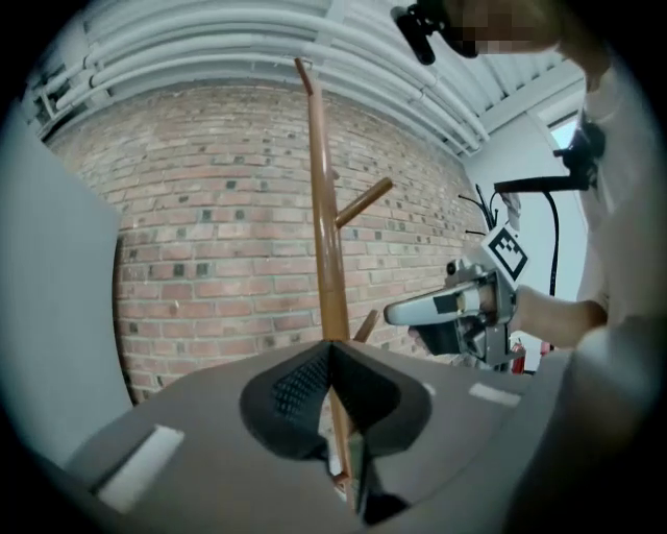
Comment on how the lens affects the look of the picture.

The wide fisheye lens bends straight lines into curves and leaves the corners dark.

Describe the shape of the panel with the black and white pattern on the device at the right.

It is a flat square, tilted so that it looks like a diamond.

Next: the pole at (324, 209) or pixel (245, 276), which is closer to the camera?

pole at (324, 209)

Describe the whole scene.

A wooden stand with short angled pegs rises in front of a brick wall, beneath a white ceiling with pipes. A pair of dark gripper fingers is in the foreground near the stand. On the right, a person in a light top holds a handheld device with a black and white marker on it.

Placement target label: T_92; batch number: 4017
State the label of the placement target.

T_92

